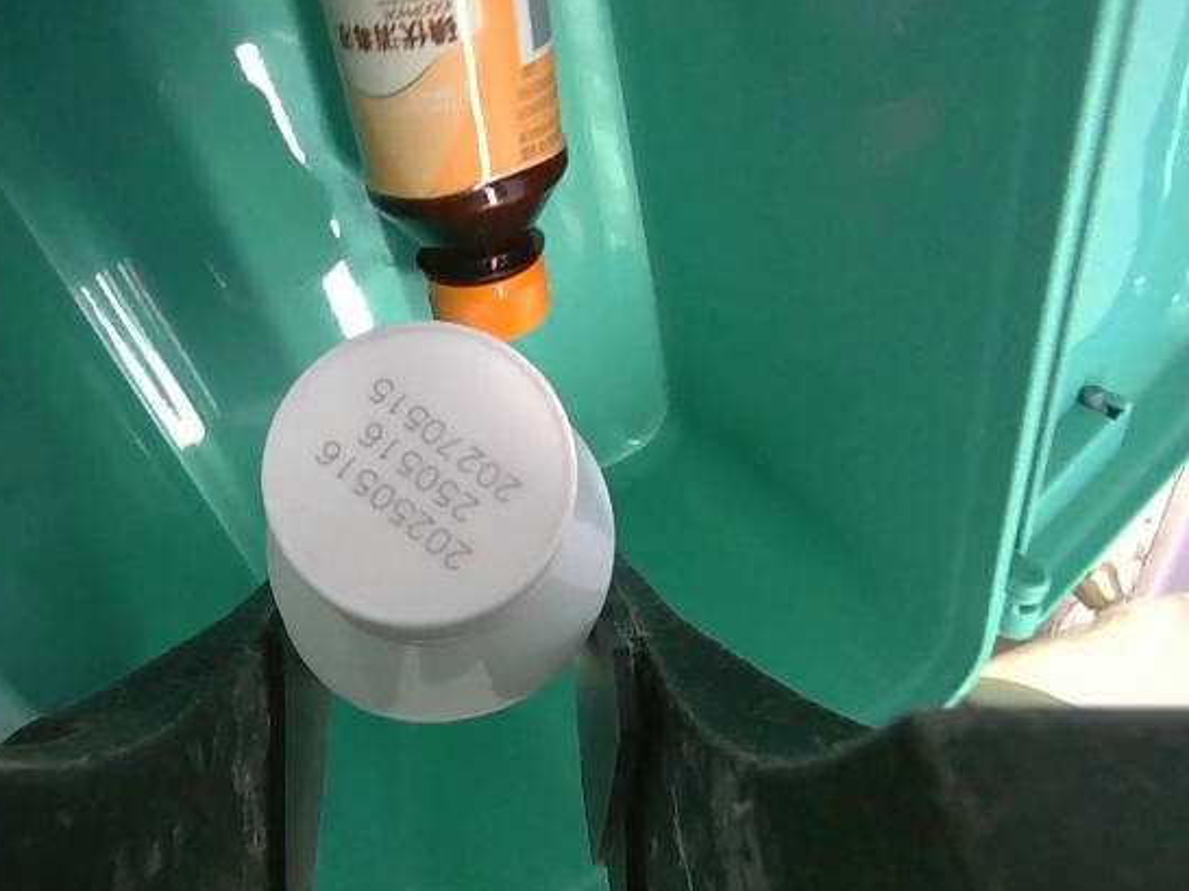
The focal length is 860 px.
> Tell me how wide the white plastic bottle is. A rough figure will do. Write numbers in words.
four centimetres
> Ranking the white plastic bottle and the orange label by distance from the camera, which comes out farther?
the orange label
